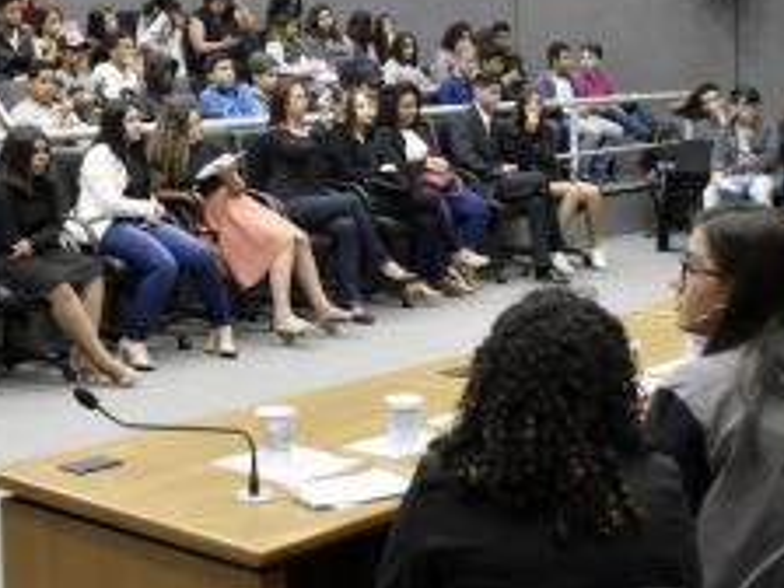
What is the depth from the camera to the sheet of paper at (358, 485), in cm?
297.1
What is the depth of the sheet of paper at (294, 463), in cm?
313.5
